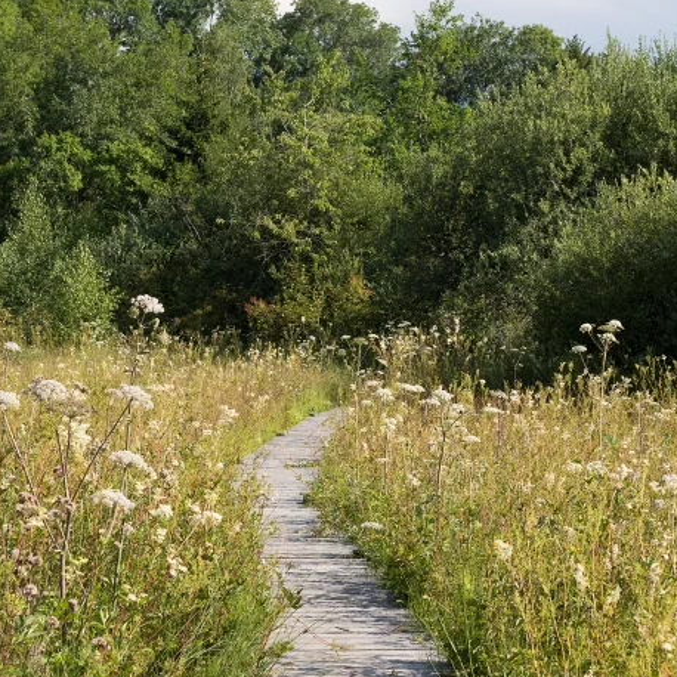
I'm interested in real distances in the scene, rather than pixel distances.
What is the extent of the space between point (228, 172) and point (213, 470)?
85.7 ft

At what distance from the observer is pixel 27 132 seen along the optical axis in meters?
43.3

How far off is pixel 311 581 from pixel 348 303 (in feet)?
63.2

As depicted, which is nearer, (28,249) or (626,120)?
(626,120)

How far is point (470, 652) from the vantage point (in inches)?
187

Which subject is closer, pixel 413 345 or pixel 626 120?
pixel 413 345

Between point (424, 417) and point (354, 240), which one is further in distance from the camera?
point (354, 240)

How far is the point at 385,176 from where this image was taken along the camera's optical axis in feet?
120

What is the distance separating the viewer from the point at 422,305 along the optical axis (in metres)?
22.8

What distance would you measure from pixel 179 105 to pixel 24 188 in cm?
642

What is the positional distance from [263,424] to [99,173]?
2862 centimetres

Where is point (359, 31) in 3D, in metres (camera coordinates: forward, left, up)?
(64.41, -1.21, 17.10)

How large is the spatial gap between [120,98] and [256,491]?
131 feet

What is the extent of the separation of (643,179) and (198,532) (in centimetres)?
1524

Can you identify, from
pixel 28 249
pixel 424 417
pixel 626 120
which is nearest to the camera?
pixel 424 417

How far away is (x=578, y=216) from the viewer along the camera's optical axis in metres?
18.3

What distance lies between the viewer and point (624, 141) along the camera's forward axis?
20943mm

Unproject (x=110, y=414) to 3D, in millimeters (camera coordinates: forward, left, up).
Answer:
(8786, 1752, -586)

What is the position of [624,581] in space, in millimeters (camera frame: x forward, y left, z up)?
(4270, -1089, -925)

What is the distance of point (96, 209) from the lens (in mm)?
41486

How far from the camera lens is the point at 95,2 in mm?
62469

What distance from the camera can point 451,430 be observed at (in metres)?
7.56

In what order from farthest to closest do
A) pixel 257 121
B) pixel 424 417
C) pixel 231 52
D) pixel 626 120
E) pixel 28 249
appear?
pixel 231 52, pixel 257 121, pixel 28 249, pixel 626 120, pixel 424 417
